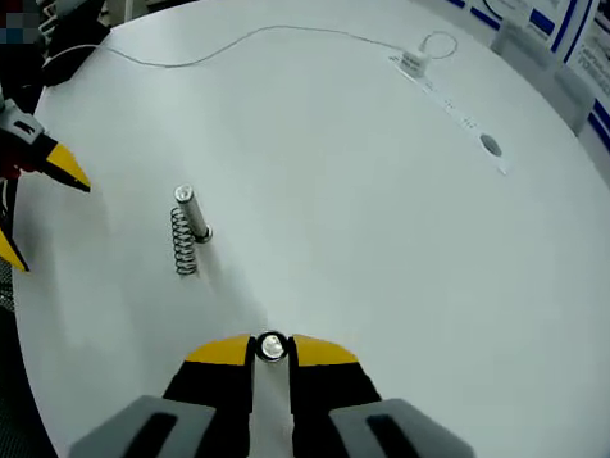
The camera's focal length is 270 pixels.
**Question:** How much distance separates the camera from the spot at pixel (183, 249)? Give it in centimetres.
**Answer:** roughly 19.1 centimetres

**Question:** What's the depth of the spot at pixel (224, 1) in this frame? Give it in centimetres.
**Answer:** roughly 45.5 centimetres

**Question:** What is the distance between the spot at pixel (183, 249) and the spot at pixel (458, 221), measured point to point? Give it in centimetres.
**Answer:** roughly 24.9 centimetres

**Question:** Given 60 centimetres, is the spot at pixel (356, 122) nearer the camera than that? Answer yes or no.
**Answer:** yes

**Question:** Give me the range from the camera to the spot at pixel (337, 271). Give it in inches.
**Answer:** roughly 8.0 inches

